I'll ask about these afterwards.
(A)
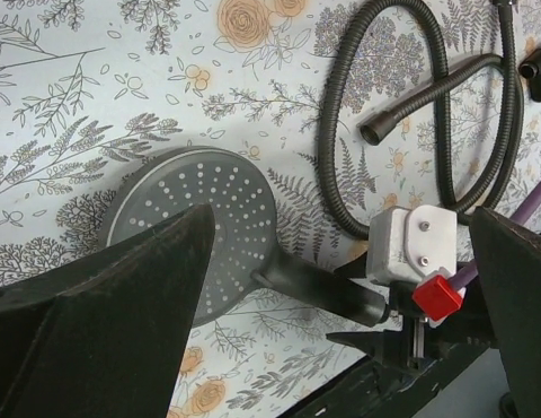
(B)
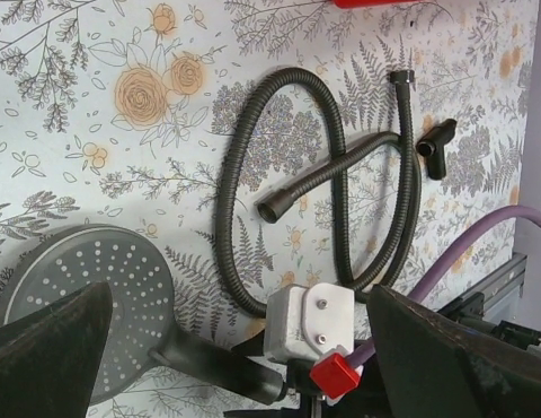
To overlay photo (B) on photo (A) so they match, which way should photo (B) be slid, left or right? right
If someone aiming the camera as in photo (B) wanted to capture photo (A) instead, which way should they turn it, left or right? left
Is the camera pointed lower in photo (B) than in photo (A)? no
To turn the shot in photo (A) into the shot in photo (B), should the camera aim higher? yes
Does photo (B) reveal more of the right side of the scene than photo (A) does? yes
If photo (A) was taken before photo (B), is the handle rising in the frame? no
